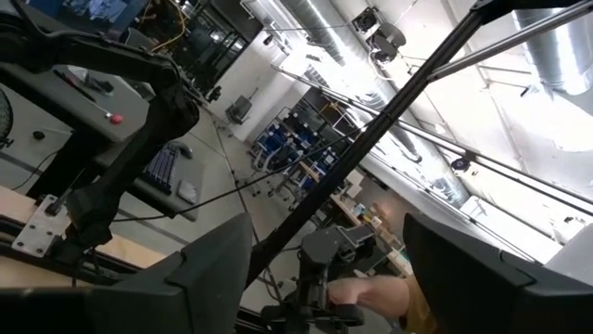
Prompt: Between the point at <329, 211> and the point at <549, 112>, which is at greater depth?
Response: The point at <329, 211>.

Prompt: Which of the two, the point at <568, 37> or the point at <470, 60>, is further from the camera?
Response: The point at <568, 37>.

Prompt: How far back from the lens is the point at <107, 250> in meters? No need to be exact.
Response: 0.69 meters.

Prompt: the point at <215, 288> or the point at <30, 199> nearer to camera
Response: The point at <215, 288>.

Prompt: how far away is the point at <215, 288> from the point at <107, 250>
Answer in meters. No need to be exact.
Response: 0.77 meters.

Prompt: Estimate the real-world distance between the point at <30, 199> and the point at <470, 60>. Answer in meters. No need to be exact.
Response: 1.01 meters.

